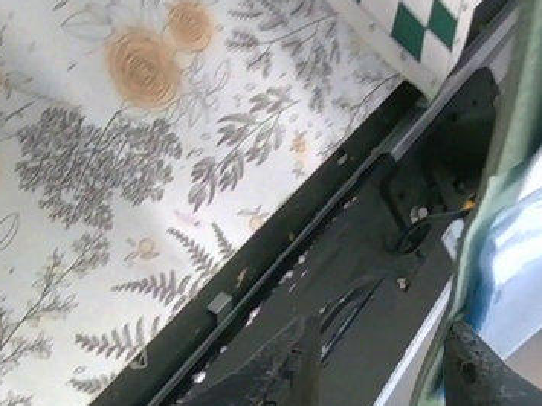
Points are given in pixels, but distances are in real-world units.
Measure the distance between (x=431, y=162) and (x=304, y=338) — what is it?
0.404 meters

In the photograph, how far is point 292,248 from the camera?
41.7 cm

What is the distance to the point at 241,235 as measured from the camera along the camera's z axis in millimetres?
388

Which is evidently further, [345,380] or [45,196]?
[345,380]

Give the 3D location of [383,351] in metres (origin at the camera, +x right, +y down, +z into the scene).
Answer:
(0.080, 0.106, 0.456)

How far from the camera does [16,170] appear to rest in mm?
311

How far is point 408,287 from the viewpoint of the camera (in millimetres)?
475

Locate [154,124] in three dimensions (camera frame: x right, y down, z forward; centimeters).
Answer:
(-5.8, -4.0, 35.9)

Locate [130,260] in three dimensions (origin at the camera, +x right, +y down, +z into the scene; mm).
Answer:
(-68, 29, 341)

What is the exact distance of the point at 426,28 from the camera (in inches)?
21.02

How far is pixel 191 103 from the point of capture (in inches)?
14.82

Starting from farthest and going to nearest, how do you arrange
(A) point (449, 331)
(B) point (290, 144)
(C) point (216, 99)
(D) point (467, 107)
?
(D) point (467, 107)
(B) point (290, 144)
(C) point (216, 99)
(A) point (449, 331)

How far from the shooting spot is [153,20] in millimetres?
366

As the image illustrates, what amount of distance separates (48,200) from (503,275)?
243 mm

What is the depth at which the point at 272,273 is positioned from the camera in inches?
15.88

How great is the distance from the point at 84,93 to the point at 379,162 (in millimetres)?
219

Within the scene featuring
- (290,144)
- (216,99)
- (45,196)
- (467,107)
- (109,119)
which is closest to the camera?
(45,196)

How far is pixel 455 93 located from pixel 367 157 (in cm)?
13.3

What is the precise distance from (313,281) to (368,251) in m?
0.056

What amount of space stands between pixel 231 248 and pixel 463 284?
10.34 inches

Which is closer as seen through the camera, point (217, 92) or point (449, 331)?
point (449, 331)

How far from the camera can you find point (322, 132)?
0.443 m

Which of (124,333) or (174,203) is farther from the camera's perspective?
(174,203)
